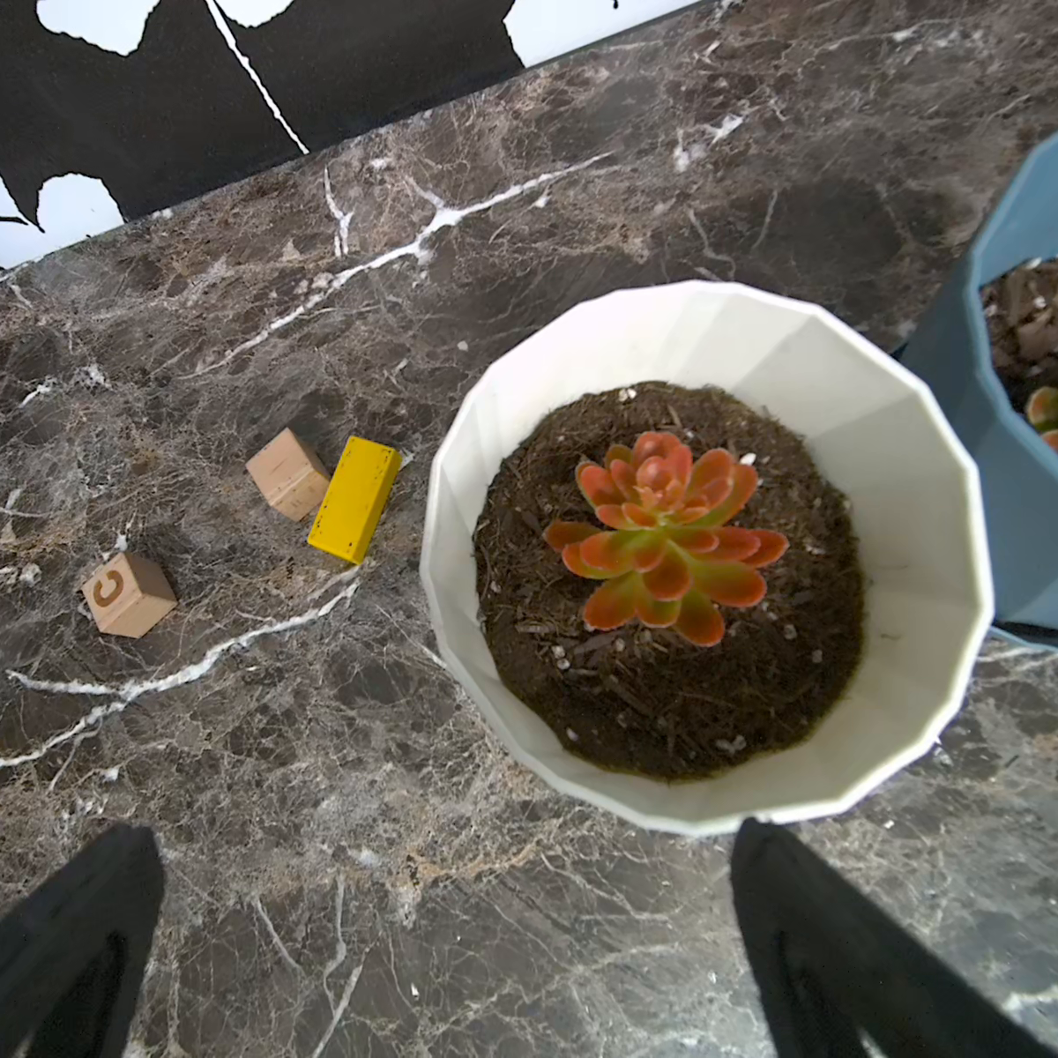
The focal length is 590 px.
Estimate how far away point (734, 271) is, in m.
0.30
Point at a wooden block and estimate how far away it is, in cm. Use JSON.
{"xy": [130, 597], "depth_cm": 30.9}
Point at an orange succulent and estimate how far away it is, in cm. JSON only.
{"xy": [671, 560], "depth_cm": 17.1}
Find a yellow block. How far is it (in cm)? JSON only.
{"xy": [365, 472], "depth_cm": 31.0}
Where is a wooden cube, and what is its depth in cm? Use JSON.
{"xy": [289, 475], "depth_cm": 30.4}
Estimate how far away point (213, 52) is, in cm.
36.5
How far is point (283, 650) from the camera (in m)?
0.31
